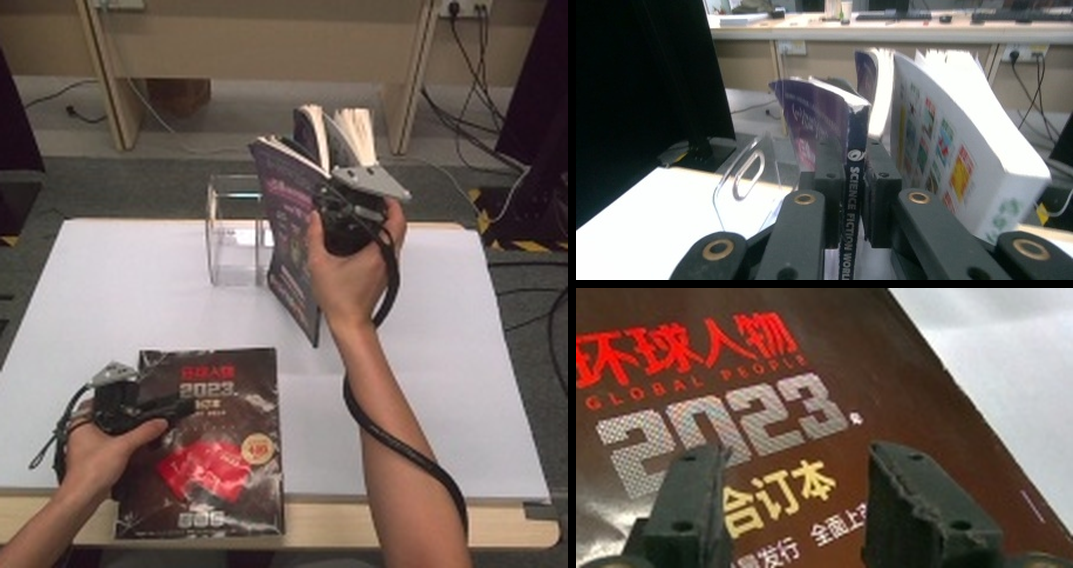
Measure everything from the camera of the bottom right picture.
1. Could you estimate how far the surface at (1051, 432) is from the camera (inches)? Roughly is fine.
10 inches
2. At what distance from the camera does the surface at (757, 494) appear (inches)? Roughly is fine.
6 inches
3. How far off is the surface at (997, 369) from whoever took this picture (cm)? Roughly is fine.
26 centimetres
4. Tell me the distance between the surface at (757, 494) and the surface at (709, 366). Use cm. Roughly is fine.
4 centimetres
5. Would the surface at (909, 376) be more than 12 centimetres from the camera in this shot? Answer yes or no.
yes
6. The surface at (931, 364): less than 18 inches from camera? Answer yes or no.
yes
